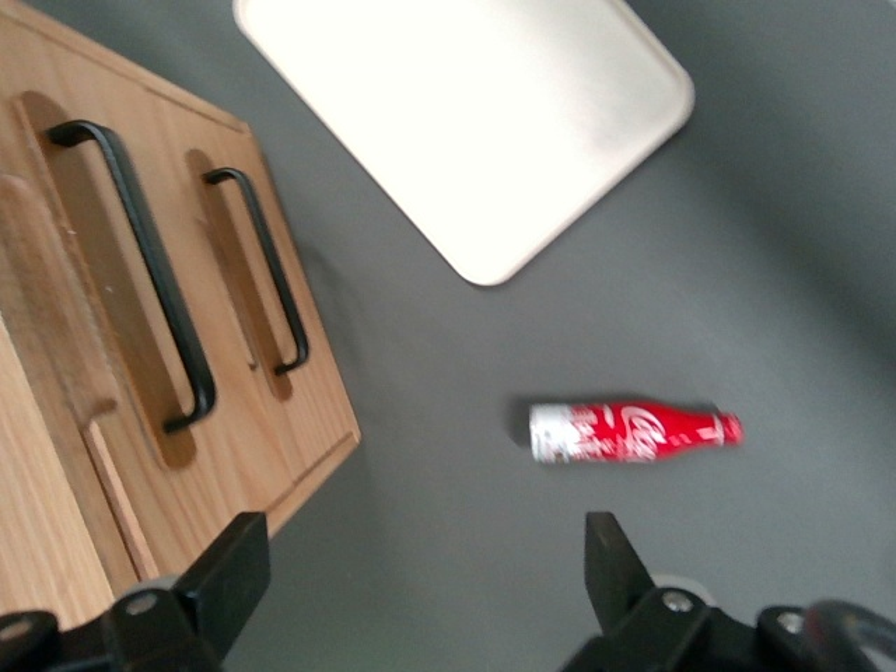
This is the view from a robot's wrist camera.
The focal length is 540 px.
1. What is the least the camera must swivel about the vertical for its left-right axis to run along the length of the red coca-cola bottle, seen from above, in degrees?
4
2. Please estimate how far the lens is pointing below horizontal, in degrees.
78
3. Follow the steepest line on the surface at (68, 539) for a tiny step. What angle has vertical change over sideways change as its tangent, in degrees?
1
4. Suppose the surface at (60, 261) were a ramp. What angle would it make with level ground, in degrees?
83
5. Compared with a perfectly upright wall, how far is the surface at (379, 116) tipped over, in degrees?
89
